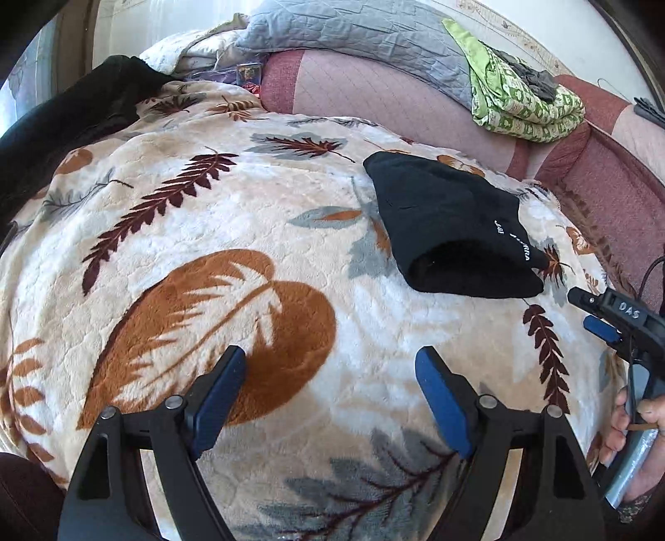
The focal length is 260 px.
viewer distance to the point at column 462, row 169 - 17 inches
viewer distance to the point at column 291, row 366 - 5 inches
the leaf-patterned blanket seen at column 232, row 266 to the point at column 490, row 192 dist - 11 inches
